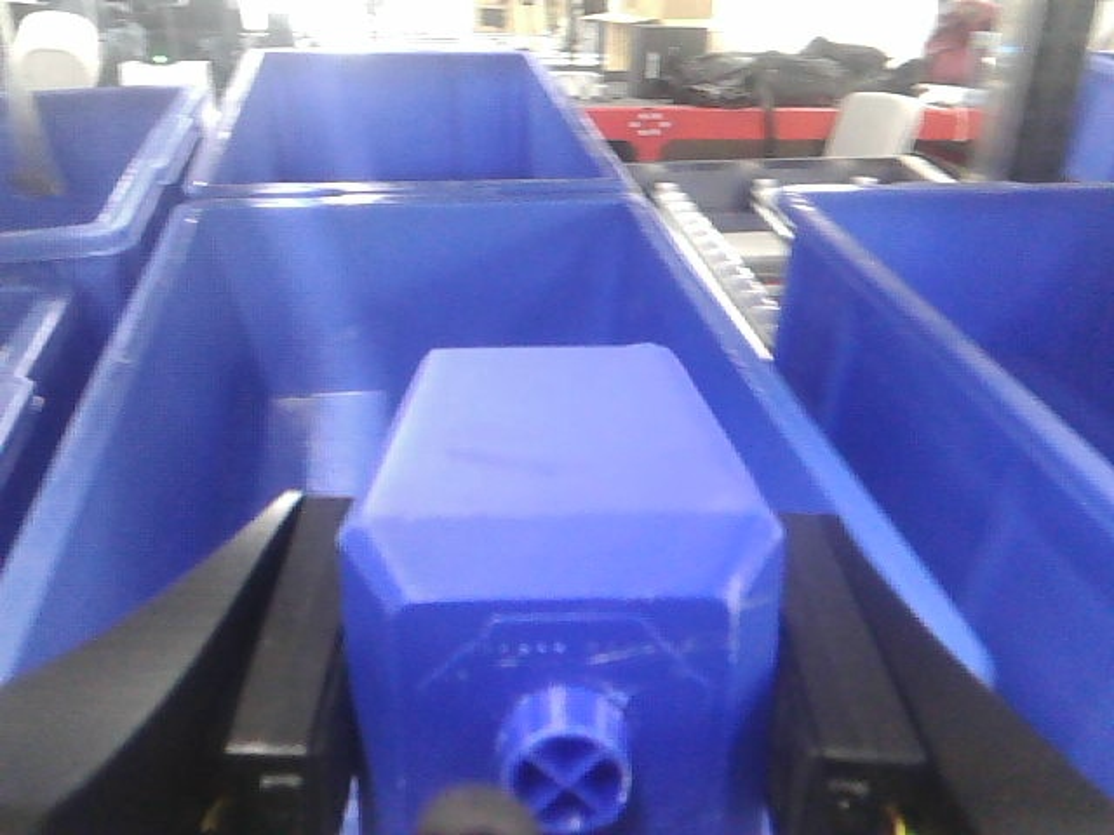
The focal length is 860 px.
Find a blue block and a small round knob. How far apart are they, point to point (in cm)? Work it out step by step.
Blue block: pixel (566, 524), depth ≈ 8.3 cm
Small round knob: pixel (561, 773), depth ≈ 8.1 cm
Offset across the image ≈ 2.3 cm
Depth offset = 8.3 - 8.1 = 0.2 cm
Total distance = √(offset across the image² + depth offset²) = √(2.3² + 0.2²) = 2.3 cm
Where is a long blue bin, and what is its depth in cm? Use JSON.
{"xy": [228, 348], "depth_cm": 63.3}
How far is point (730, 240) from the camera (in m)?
1.025
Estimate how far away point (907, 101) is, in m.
1.761
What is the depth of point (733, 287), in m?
0.843
